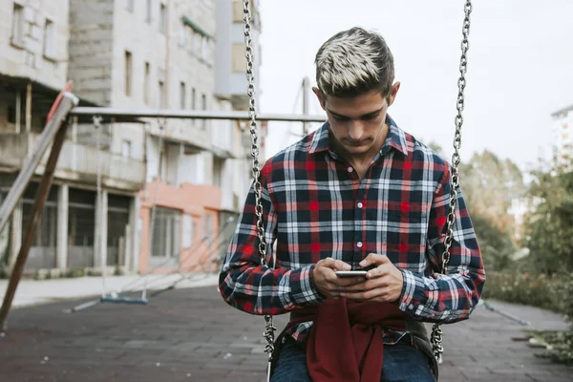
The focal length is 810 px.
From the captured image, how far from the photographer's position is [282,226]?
2664 millimetres

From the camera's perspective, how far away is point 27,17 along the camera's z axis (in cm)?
2384

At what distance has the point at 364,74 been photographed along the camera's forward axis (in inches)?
92.3

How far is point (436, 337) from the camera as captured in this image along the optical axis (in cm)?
270

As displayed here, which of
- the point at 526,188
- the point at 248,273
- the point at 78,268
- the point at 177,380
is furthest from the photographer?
the point at 78,268

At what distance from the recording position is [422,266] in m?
2.62

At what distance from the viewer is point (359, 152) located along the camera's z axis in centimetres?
254

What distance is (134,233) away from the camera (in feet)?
104

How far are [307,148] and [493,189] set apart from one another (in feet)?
186

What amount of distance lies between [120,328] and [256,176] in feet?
23.8

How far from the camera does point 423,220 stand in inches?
102

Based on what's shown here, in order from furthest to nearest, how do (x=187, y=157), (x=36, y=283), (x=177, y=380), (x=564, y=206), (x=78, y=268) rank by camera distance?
(x=187, y=157)
(x=78, y=268)
(x=36, y=283)
(x=564, y=206)
(x=177, y=380)

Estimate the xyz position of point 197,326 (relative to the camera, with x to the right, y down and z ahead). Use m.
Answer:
(-1.10, 1.66, 10.02)

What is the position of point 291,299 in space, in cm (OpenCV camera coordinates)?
(2, 33, 249)

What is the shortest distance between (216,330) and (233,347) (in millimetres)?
1599

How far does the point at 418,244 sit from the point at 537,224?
1082cm

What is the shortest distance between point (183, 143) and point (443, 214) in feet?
112

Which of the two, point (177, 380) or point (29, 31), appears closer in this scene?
point (177, 380)

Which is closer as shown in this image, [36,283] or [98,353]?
[98,353]

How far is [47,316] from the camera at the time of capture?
11.1 metres

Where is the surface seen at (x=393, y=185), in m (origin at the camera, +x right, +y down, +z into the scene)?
(0.34, -0.02, 2.60)

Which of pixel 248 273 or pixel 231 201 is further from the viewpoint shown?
pixel 231 201

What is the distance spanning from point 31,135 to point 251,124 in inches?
798
